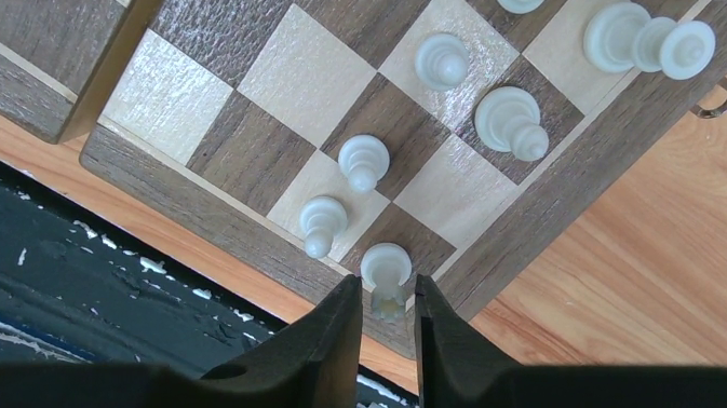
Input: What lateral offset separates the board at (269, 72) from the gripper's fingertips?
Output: 35 millimeters to the left.
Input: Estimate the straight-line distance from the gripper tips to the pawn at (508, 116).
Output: 64 millimeters.
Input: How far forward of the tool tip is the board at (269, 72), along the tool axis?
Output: 40 millimeters.
